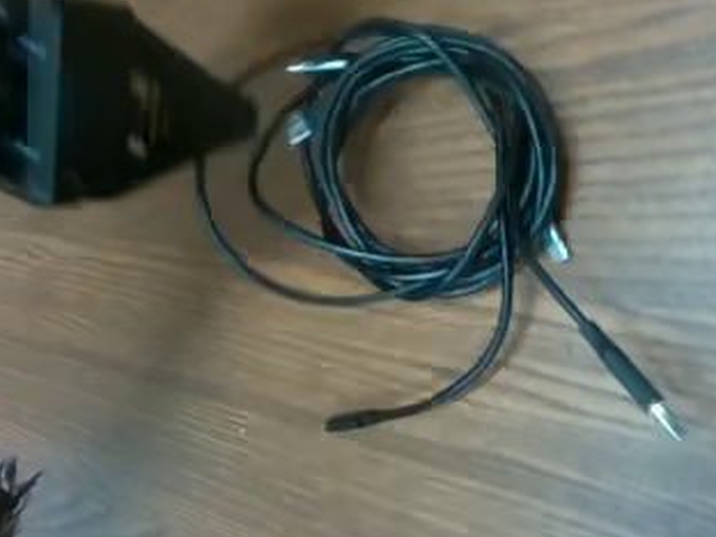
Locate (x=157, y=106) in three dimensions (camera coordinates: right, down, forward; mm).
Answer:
(-72, -59, 268)

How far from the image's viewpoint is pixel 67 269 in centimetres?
51.0

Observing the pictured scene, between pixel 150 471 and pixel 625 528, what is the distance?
280 mm

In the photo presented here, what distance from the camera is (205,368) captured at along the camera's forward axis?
43.1cm

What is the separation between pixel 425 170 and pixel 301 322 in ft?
0.342

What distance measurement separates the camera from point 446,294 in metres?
0.335

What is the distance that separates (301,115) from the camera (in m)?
0.388

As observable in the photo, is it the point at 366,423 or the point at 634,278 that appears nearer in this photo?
the point at 634,278

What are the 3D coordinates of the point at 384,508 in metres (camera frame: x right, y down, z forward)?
(0.013, 0.113, 0.358)

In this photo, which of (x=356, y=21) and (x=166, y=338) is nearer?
(x=356, y=21)

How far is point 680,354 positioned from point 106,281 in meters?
0.350

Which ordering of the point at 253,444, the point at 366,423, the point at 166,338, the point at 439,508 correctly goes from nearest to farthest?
the point at 439,508
the point at 366,423
the point at 253,444
the point at 166,338

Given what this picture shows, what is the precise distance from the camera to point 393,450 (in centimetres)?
35.6

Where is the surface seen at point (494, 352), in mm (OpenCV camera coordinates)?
(60, 36, 325)

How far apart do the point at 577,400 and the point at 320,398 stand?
13.4 cm

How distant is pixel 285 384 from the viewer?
0.396m

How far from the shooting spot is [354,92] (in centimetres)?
35.5

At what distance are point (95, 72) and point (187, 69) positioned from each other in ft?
0.162

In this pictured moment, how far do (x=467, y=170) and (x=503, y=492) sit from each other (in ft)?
0.465

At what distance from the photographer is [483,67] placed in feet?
1.041

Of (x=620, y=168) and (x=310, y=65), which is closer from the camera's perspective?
(x=620, y=168)

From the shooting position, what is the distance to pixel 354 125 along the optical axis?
37.3 cm

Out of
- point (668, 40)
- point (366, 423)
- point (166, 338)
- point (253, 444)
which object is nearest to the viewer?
point (668, 40)
